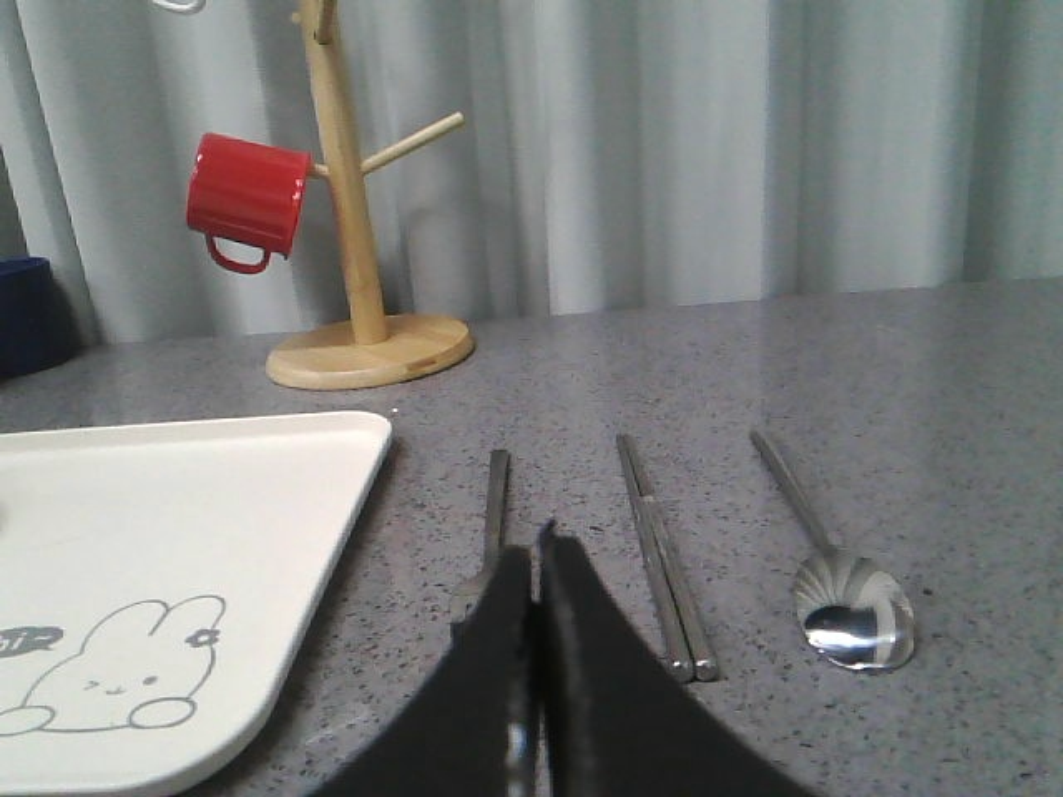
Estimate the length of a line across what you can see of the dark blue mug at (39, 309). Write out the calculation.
Actual span ≈ 8.6 cm
Endpoints: (39, 258), (39, 369)
Span in pixels = 369 - 258 = 111 px
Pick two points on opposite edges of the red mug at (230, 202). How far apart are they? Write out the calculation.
Actual span ≈ 6.8 cm
Endpoints: (189, 193), (297, 218)
Span in pixels = sqrt((297 - 189)^2 + (218 - 193)^2) = 111 px
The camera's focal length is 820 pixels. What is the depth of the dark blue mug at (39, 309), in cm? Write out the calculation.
Depth = focal length * actual span / span in pixels = 820 * 8.6 / 111 = 63.5 cm
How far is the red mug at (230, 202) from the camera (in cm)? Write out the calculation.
Depth = focal length * actual span / span in pixels = 820 * 6.8 / 111 = 50.2 cm
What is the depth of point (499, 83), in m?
0.634
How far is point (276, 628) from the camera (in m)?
0.297
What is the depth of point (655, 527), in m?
0.339
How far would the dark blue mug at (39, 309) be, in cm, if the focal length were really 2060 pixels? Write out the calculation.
Depth = focal length * actual span / span in pixels = 2060 * 8.6 / 111 = 159.6 cm
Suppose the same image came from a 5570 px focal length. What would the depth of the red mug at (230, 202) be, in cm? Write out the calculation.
Depth = focal length * actual span / span in pixels = 5570 * 6.8 / 111 = 341.2 cm
